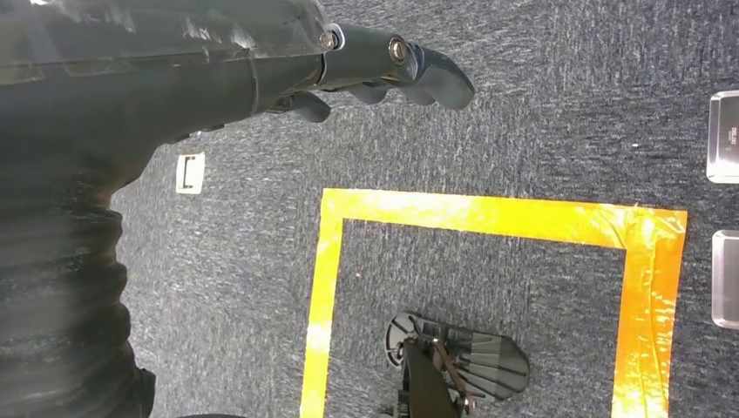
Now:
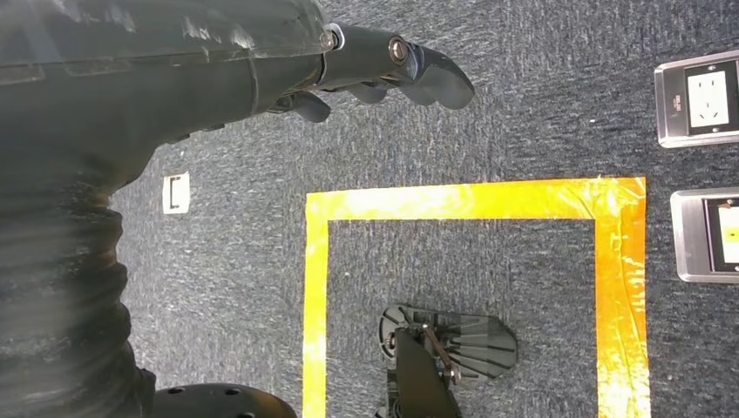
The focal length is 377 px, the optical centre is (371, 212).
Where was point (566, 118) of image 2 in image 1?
[607, 140]
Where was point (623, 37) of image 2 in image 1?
[680, 58]
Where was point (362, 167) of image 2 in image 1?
[384, 167]
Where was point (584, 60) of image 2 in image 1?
[633, 79]
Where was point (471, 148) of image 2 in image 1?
[501, 160]
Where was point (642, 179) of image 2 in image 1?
[683, 213]
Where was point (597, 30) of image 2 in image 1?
[651, 48]
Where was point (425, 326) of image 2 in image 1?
[436, 340]
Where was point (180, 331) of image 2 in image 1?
[184, 311]
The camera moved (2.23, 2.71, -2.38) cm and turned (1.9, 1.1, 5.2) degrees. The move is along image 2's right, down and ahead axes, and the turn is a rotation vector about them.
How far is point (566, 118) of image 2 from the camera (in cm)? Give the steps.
In image 1: (607, 140)
Lens distortion: small
Without the rotation = (607, 140) rotated by (-1.9, -1.1, -5.2) degrees = (589, 133)
Parallax in x = 589 - 566 = 23 px
Pixels from centre = 589 - 371 = 218 px
Depth = (focal length * move right - pixels from centre * move ahead) / parallax = (377 * 2.23 - 218 * (-2.38)) / 23 = (840.71 - (-518.84)) / 23 = 1359.55 / 23 = 59.1 cm
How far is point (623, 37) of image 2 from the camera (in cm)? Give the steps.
In image 1: (680, 58)
Lens distortion: small
Without the rotation = (680, 58) rotated by (-1.9, -1.1, -5.2) degrees = (650, 48)
Parallax in x = 650 - 623 = 27 px
Pixels from centre = 650 - 371 = 279 px
Depth = (focal length * move right - pixels from centre * move ahead) / parallax = (377 * 2.23 - 279 * (-2.38)) / 27 = (840.71 - (-664.02)) / 27 = 1504.73 / 27 = 55.7 cm
